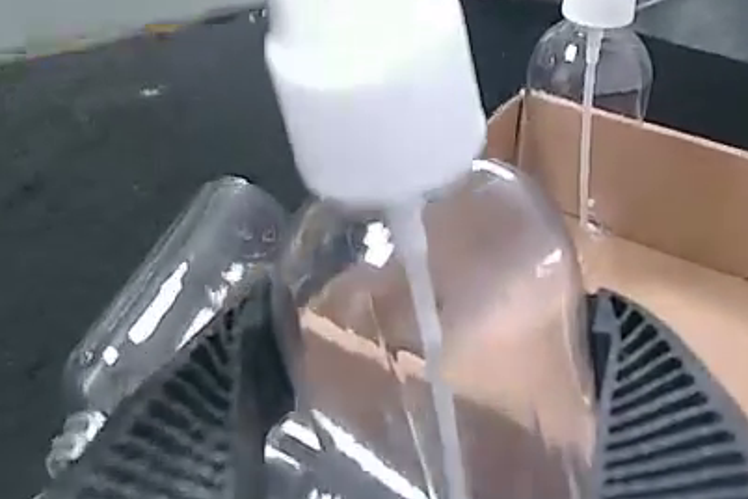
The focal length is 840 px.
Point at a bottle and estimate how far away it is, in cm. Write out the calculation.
Location: (594, 62)
Endpoints: (544, 33), (652, 70)
Size in pixels = sqrt((652 - 544)^2 + (70 - 33)^2) = 114 px
True size: about 3.9 cm
Distance = focal length * true size / size in pixels = 840 * 3.9 / 114 = 28.7 cm
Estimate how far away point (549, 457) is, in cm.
11.7
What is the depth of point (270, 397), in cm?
11.4
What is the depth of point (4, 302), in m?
0.309
